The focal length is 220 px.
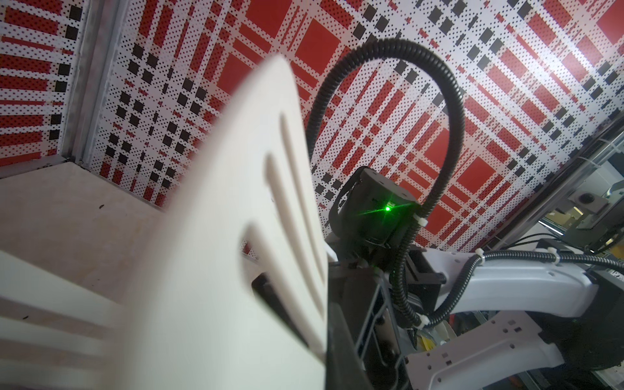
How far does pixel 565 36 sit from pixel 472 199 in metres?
0.352

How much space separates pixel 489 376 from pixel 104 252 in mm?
625

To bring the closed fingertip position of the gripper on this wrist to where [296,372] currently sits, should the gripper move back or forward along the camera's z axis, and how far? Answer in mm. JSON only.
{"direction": "back", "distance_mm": 37}

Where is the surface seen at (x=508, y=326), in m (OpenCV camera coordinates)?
(0.271, 0.178, 0.311)

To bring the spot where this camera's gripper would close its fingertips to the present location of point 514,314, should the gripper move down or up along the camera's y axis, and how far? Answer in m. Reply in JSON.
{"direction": "down", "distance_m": 0.114}

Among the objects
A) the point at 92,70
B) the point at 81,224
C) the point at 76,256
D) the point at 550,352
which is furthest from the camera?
the point at 92,70

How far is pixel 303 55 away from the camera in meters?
0.455

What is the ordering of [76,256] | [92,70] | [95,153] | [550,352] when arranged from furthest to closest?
[95,153]
[92,70]
[76,256]
[550,352]

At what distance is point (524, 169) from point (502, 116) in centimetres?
15.0

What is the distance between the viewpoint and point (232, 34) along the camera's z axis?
1.455 feet

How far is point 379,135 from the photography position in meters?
0.513

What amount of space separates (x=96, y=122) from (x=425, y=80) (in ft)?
2.429

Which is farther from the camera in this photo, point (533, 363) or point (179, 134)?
point (179, 134)

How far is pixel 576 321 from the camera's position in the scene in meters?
0.268

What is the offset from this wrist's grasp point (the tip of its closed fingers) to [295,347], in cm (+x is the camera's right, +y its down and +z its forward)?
(-0.5, -1.2, -3.5)

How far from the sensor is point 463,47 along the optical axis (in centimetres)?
44.8

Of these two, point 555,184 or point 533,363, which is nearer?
point 533,363

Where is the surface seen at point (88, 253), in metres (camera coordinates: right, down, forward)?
(-0.377, 0.094, 0.361)

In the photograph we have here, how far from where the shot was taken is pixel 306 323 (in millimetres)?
66

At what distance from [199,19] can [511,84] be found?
66.3 cm

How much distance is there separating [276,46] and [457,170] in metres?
0.498

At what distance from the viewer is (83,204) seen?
0.417m

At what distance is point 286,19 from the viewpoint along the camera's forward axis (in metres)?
0.434

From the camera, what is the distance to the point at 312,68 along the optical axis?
18.26 inches

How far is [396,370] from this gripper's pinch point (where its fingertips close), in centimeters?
7.1

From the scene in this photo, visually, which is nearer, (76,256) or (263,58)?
(76,256)

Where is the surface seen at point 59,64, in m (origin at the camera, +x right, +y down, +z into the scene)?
(-0.482, -0.224, 0.410)
